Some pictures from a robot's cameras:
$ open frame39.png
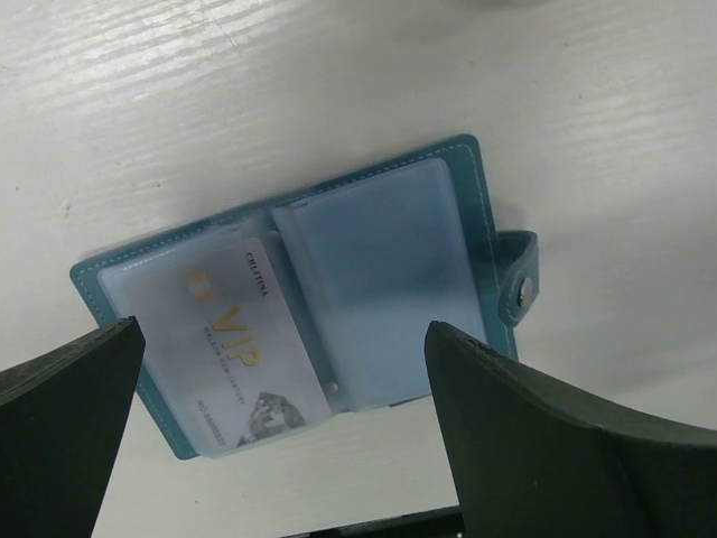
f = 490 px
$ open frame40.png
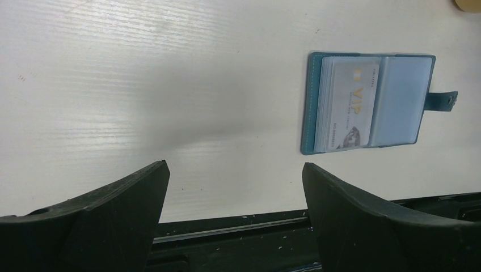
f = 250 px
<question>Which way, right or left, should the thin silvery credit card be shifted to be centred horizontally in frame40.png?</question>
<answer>Left</answer>
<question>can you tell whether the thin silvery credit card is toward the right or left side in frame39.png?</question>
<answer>Left</answer>
